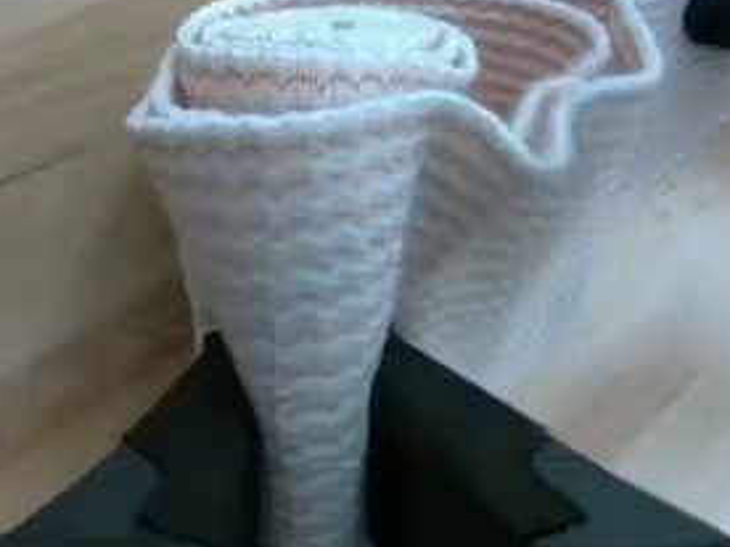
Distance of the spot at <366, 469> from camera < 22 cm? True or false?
True
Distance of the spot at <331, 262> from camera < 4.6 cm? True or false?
False
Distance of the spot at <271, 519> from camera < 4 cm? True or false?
False
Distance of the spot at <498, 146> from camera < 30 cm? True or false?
True
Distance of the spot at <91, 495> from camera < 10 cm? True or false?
True
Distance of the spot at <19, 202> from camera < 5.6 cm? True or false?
False
